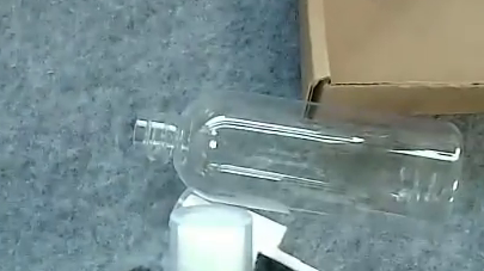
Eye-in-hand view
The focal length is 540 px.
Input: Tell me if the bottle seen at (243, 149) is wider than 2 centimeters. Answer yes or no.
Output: yes
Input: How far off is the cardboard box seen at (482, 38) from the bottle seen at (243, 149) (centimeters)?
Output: 10.4
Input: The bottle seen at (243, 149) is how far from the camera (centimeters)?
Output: 21.8
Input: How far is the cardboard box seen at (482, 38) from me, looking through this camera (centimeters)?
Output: 21.4
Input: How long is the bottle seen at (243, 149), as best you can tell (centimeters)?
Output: 12.9
